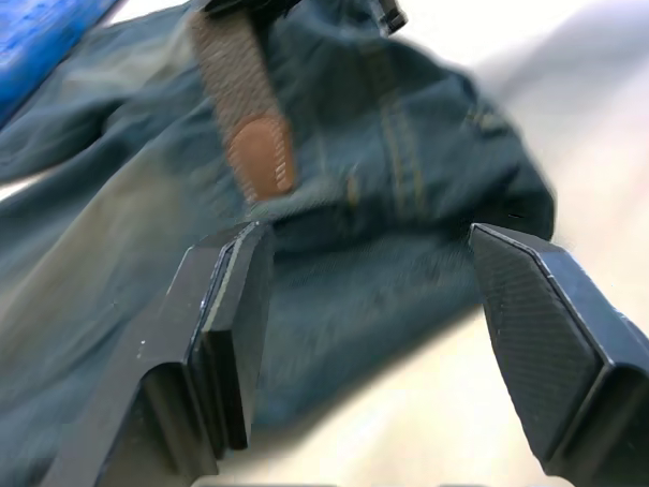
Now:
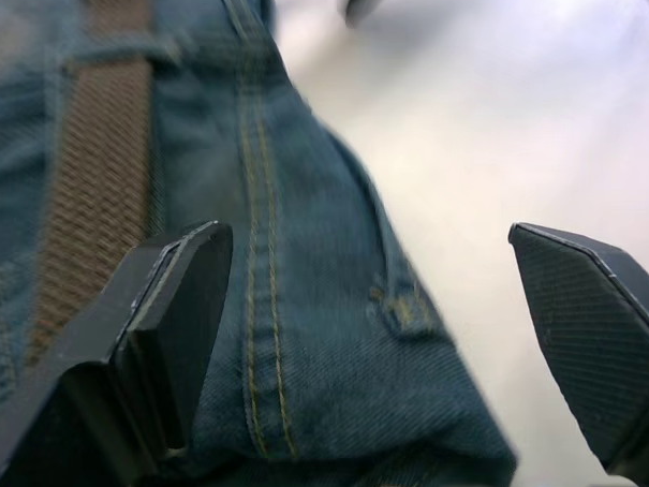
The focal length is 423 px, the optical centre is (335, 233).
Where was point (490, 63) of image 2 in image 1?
[548, 12]
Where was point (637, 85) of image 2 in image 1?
out of view
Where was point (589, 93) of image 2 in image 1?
[634, 20]
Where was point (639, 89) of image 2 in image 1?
out of view
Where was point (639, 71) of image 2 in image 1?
out of view
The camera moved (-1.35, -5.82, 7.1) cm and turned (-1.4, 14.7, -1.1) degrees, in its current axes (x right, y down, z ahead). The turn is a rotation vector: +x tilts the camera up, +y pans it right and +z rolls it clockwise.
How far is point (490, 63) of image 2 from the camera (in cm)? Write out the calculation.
In image 1: (548, 12)
Lens distortion: small
Without the rotation = (548, 12) rotated by (1.4, -14.7, 1.1) degrees = (431, 22)
Parallax in x = 431 - 490 = -59 px
Pixels from centre = 431 - 335 = 96 px
Depth = (focal length · move right - pixels from centre · move ahead) / parallax = (423 · (-1.35) - 96 · 7.1) / (-59) = (-571.05 - 681.6) / (-59) = -1252.65 / (-59) = 21.2 cm
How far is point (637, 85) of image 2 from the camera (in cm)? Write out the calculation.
In image 1: out of view, so can't triangulate
Depth by eye ≈ 19.9 cm
